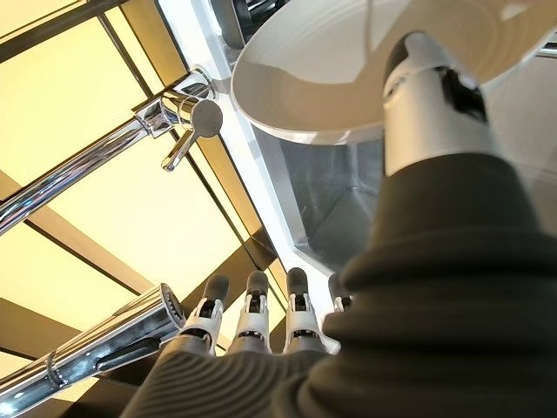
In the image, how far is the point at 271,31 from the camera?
8.60 inches

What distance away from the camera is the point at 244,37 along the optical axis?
0.288 metres

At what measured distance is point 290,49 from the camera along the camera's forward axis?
0.220 m

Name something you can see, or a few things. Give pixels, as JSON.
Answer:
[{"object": "white plate", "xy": [330, 70]}]
